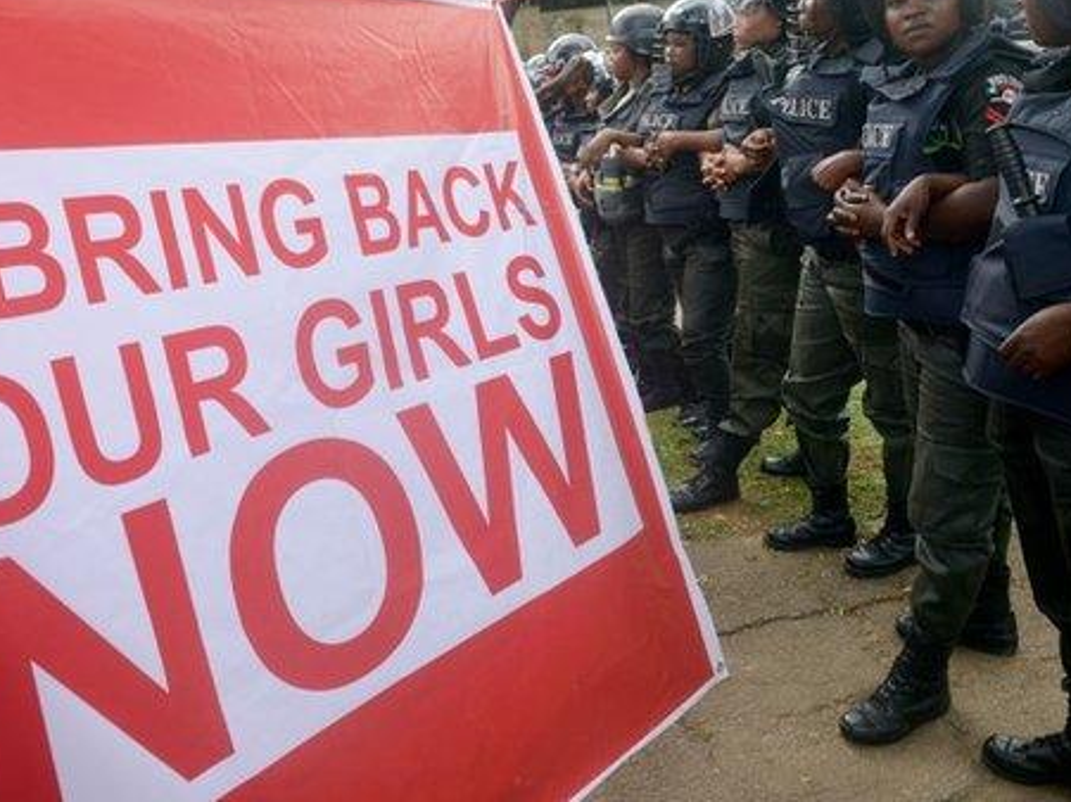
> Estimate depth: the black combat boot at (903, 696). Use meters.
3.03
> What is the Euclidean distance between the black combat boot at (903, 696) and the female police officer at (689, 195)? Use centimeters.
228
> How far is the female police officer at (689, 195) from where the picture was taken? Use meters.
4.85
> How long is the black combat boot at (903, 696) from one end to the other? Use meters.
0.30
